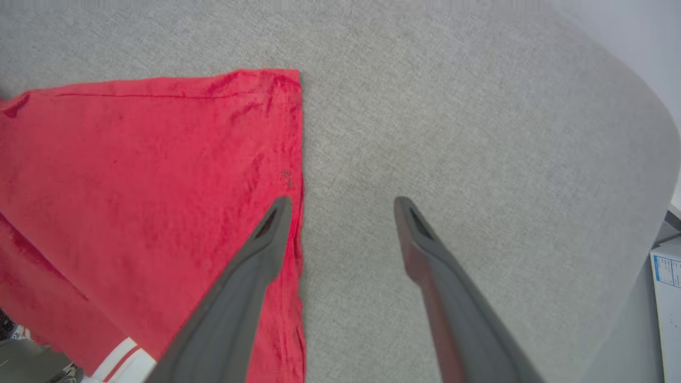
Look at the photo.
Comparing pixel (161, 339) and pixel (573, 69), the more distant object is pixel (573, 69).
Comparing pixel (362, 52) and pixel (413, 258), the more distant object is pixel (362, 52).
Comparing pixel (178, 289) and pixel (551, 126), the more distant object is pixel (551, 126).
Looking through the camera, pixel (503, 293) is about 222 millimeters away.
